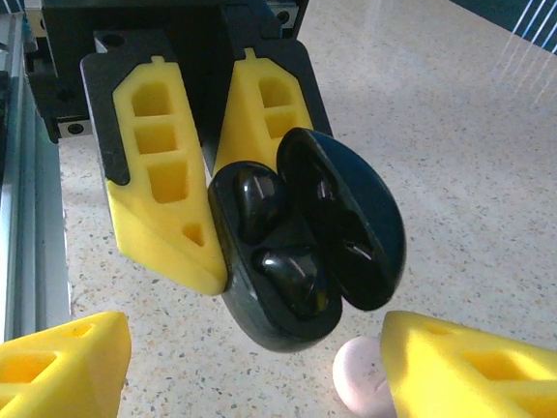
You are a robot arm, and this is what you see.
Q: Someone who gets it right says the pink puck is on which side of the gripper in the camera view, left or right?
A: right
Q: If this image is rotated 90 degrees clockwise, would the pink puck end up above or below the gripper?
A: below
